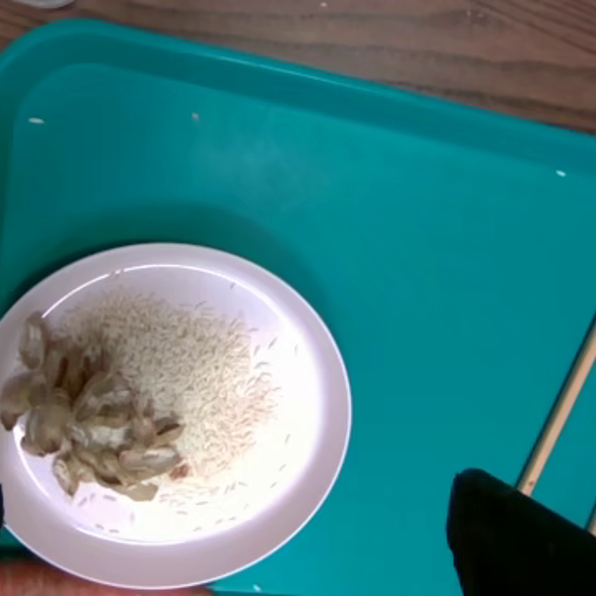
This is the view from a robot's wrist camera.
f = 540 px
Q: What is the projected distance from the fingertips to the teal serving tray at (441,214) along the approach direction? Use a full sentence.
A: Along where the gripper points, the separation between its tips and the teal serving tray is 19.1cm.
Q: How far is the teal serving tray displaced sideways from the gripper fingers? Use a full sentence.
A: Measured sideways from the fingers, the position of the teal serving tray is 10.8cm right.
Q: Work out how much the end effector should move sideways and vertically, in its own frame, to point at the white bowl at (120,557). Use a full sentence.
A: The in-plane displacement from the gripper axis to the white bowl at (120,557) amounts to 5.7cm left and 17.9cm down.
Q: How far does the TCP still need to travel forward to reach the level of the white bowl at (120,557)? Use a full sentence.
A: The gripper's remaining advance to be level with the white bowl is 12.7cm.
